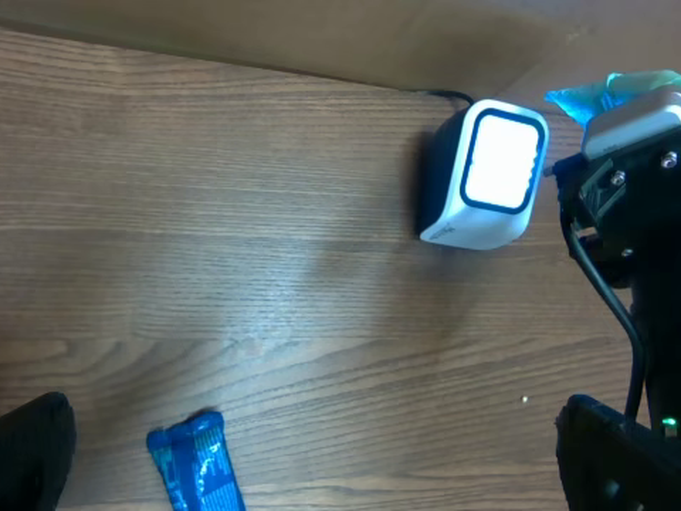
How far must the jaws travel forward to reach the level of the blue packet @ (186,447)?
1) 26.3 cm
2) 38.0 cm
3) 55.1 cm
4) 18.1 cm
4) 18.1 cm
The blue packet @ (186,447): does the gripper go up or down in its camera picture to point straight at it?
1) down
2) up
1) down
How big is the sideways gap from the hand to the blue packet @ (186,447), and which way?
1) right by 9.5 cm
2) left by 9.5 cm
2) left by 9.5 cm
